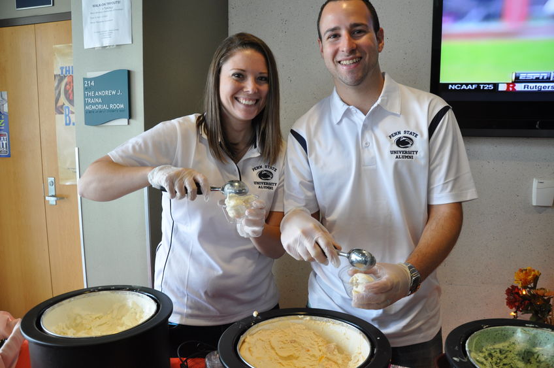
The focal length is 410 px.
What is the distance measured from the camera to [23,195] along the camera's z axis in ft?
10.7

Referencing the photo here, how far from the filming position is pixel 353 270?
3.55ft

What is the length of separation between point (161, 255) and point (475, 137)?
1679mm

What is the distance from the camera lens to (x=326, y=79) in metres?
2.34

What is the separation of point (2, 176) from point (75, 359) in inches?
121

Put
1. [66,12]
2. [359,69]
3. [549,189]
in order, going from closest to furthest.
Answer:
[359,69] < [549,189] < [66,12]

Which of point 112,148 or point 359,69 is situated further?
point 112,148

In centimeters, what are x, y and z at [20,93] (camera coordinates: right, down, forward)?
(-199, -70, 318)

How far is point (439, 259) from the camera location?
1317 millimetres

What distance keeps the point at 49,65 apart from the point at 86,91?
4.02ft

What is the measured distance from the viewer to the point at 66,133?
10.1ft

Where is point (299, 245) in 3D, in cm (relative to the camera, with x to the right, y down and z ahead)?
(7, 18, 123)

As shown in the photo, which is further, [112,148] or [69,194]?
[69,194]

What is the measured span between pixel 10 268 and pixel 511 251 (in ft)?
12.0

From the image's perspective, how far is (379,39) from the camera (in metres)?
1.51

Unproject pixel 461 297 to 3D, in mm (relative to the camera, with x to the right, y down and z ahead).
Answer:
(1016, 626, 2262)

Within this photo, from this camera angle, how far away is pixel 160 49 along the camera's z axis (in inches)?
82.2

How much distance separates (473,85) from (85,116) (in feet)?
6.61

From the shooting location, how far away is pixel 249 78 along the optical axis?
59.9 inches

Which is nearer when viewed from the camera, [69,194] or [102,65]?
[102,65]

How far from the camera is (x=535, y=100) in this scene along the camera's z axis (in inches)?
79.9

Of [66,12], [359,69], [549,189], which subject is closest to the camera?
[359,69]

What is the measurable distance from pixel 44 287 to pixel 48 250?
32 centimetres
